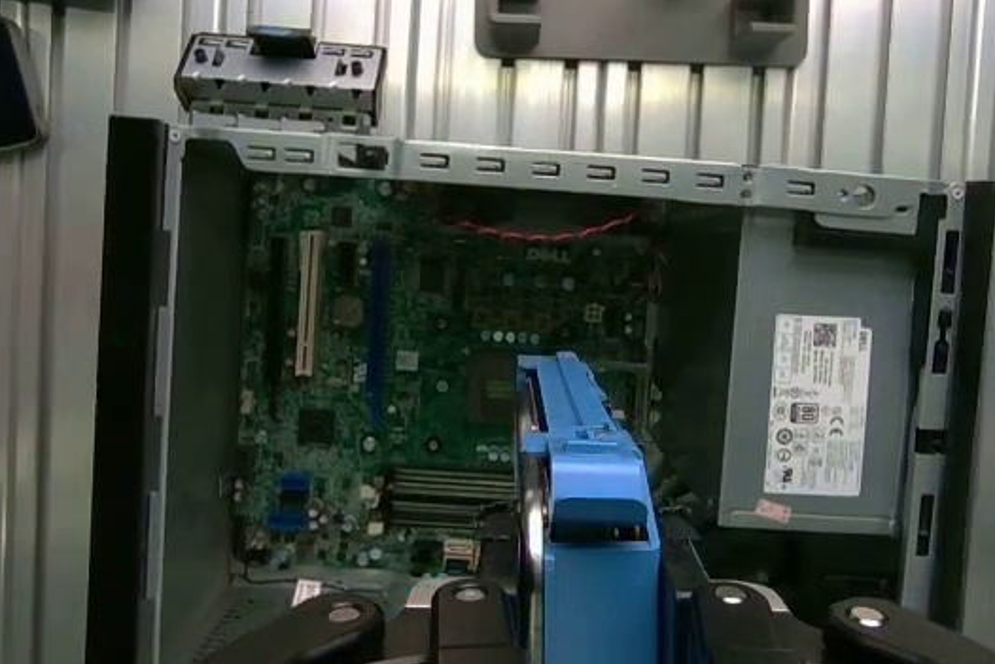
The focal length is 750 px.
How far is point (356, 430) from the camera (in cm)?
45.4
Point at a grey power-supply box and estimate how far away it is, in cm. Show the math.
Pixel: (821, 388)
Edges: (808, 528), (828, 249)
Span in pixels = sqrt((828 - 808)^2 + (528 - 249)^2) = 280 px
Actual span: about 12.1 cm
Distance = focal length * actual span / span in pixels = 750 * 12.1 / 280 = 32.4 cm
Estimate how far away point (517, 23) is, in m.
0.42
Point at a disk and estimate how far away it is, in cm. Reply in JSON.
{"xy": [583, 528], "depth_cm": 13.7}
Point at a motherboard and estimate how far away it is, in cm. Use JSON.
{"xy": [392, 369], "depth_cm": 45.4}
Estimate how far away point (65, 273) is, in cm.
46.2
